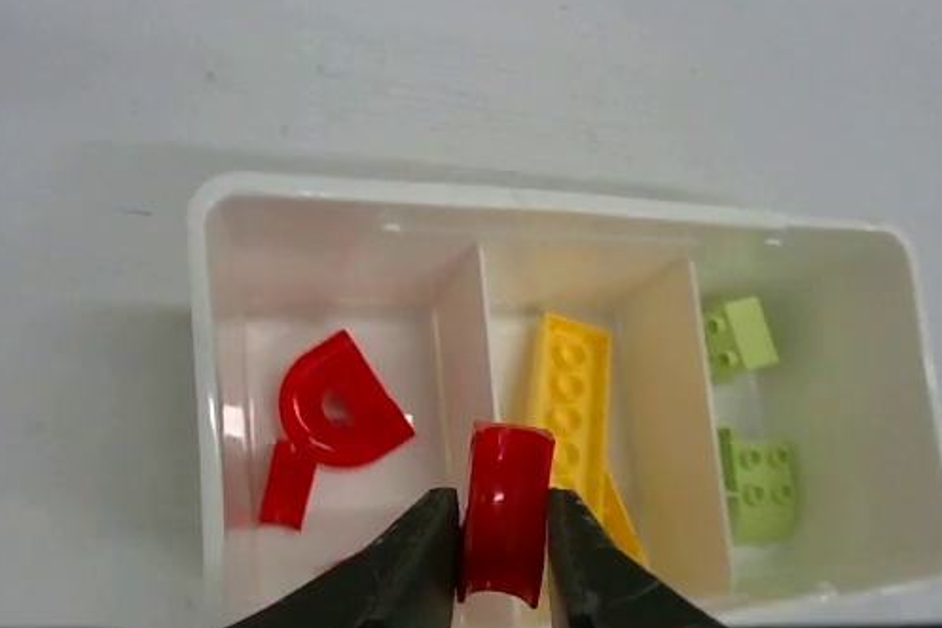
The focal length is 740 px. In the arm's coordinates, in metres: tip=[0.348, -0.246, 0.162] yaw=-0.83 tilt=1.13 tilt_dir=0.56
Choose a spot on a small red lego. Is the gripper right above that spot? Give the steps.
Small red lego: at (508, 456)
Going straight down, the gripper lands at: (511, 505)
Gap right in the image ~ -0.004 m
Gap up in the image ~ 0.009 m
Image right, in the arm's axes = (cos(yaw), sin(yaw)) = (cos(-0.83), sin(-0.83)) = (0.675, -0.738)
Image up, in the arm's axes = (-sin(yaw), cos(yaw)) = (0.738, 0.675)
Move = gap right * image right + gap up * image up = -0.004 * (0.675, -0.738) + 0.009 * (0.738, 0.675) = (0.004, 0.009) m
Target = tip + move = (0.348, -0.246) + (0.004, 0.009) = (0.352, -0.237) m
Distance to move = sqrt(0.004**2 + 0.009**2) = 0.010 m
Lined up (within 0.02 m)? 0.010 < 0.02, so yes
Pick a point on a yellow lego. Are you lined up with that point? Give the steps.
Yellow lego: at (567, 389)
Going straight down, the gripper lands at: (511, 505)
Gap right in the image ~ 0.069 m
Gap up in the image ~ 0.063 m
Image right, in the arm's axes = (cos(yaw), sin(yaw)) = (cos(-0.83), sin(-0.83)) = (0.675, -0.738)
Image up, in the arm's axes = (-sin(yaw), cos(yaw)) = (0.738, 0.675)
Move = gap right * image right + gap up * image up = 0.069 * (0.675, -0.738) + 0.063 * (0.738, 0.675) = (0.093, -0.008) m
Target = tip + move = (0.348, -0.246) + (0.093, -0.008) = (0.441, -0.254) m
Distance to move = sqrt(0.093**2 + (-0.008)**2) = 0.093 m
Lined up (within 0.02 m)? 0.093 >= 0.02, so no
